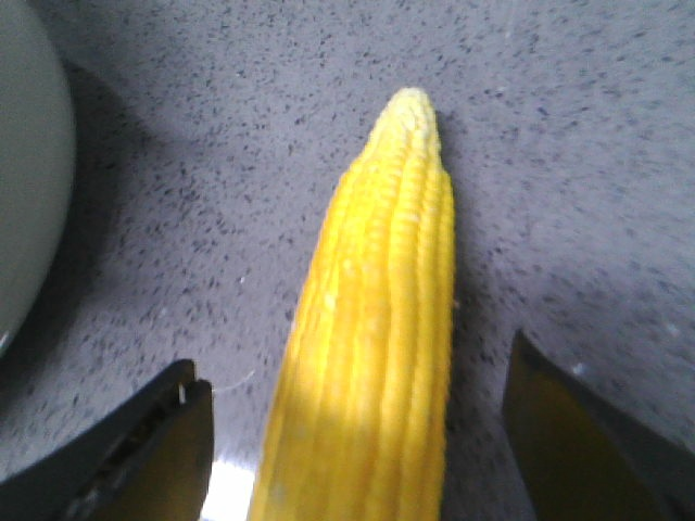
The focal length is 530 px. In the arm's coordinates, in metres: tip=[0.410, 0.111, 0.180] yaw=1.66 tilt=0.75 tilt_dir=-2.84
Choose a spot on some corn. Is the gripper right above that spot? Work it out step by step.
Corn: pixel (376, 326)
Where the gripper would land: (374, 404)
Gap right in the image ≈ 0.002 m
Gap up in the image ≈ 0.020 m
Image right, in the arm's axes = (cos(yaw), sin(yaw)) = (cos(1.66), sin(1.66)) = (-0.089, 0.996)
Image up, in the arm's axes = (-sin(yaw), cos(yaw)) = (-0.996, -0.089)
Move = gap right × image right + gap up × image up = 0.002 × (-0.089, 0.996) + 0.020 × (-0.996, -0.089) = (-0.020, 0.000) m
New position = tip + move = (0.410, 0.111) + (-0.020, 0.000) = (0.390, 0.111) m
Length of the move = √((-0.020)² + 0.000²) = 0.02000 m
Lined up (within 0.02 m)? 0.02000 ≥ 0.02, so no
